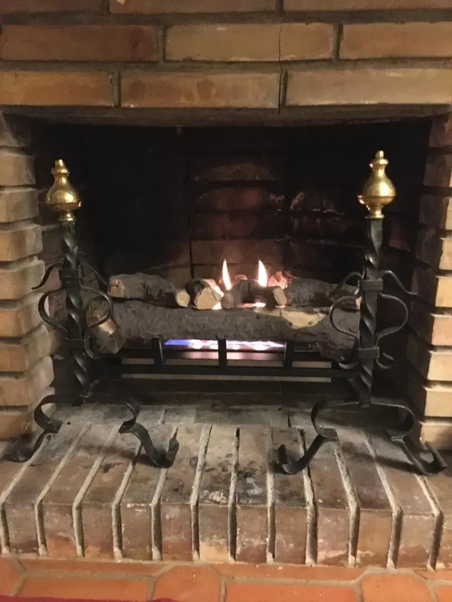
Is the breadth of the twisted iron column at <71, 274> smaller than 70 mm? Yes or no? Yes
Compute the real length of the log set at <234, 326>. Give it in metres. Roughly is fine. I'd put the log set at <234, 326> at 0.51 m.
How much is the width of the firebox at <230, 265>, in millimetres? Around 743 mm, I'd say.
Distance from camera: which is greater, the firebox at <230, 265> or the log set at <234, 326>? the firebox
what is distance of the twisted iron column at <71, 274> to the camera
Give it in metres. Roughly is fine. It's roughly 1.29 m from the lens.
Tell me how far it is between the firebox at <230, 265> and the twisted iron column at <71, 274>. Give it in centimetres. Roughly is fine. Estimated: 48 cm.
